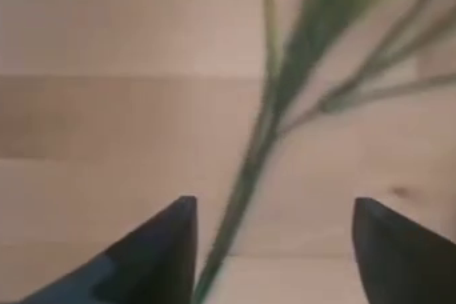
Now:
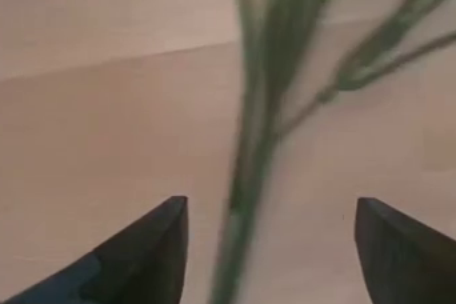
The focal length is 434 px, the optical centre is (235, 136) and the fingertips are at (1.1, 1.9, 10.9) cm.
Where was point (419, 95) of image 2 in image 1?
[361, 125]
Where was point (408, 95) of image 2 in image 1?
[355, 124]
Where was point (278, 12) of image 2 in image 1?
[288, 64]
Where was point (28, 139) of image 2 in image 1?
[105, 115]
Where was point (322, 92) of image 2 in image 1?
[308, 113]
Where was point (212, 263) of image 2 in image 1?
[222, 210]
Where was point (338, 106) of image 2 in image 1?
[316, 123]
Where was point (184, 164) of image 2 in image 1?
[204, 145]
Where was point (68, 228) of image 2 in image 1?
[121, 180]
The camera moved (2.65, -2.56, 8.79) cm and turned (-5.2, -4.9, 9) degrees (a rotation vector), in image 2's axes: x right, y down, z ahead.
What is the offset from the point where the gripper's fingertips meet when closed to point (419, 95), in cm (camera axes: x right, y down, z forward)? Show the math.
In image 1: (361, 125)
Lens distortion: small
Without the rotation = (361, 125) rotated by (5.2, 4.9, -9) degrees = (397, 61)
Disparity in y = 61 − 95 = -34 px
Pixels from centre = 61 − 136 = -75 px
Depth = (focal length × move down − pixels from centre × move ahead) ÷ disparity = (434 × (-2.56) − (-75) × 8.79) ÷ (-34) = (-1111.04 − (-659.25)) ÷ (-34) = -451.79 ÷ (-34) = 13.3 cm
Right of the camera = (x − centre x) × depth ÷ focal length = (419 − 235) × 13.3 ÷ 434 = 5.6 cm
Down from the camera = (y − centre y) × depth ÷ focal length = (95 − 136) × 13.3 ÷ 434 = -1.3 cm
From the fingertips = (right, down, depth) − fingertips = (5.6, -1.3, 13.3) − (1.1, 1.9, 10.9) = (4.5, -3.2, 2.4) cm
If I closed now, would that point be between the fingertips? no
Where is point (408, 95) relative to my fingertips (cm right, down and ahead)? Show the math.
In image 1: (355, 124)
Lens distortion: small
Without the rotation = (355, 124) rotated by (5.2, 4.9, -9) degrees = (390, 61)
Disparity in y = 61 − 95 = -34 px
Pixels from centre = 61 − 136 = -75 px
Depth = (focal length × move down − pixels from centre × move ahead) ÷ disparity = (434 × (-2.56) − (-75) × 8.79) ÷ (-34) = (-1111.04 − (-659.25)) ÷ (-34) = -451.79 ÷ (-34) = 13.3 cm
Right of the camera = (x − centre x) × depth ÷ focal length = (408 − 235) × 13.3 ÷ 434 = 5.3 cm
Down from the camera = (y − centre y) × depth ÷ focal length = (95 − 136) × 13.3 ÷ 434 = -1.3 cm
From the fingertips = (right, down, depth) − fingertips = (5.3, -1.3, 13.3) − (1.1, 1.9, 10.9) = (4.2, -3.2, 2.4) cm
If I closed now, would that point be between the fingertips? no
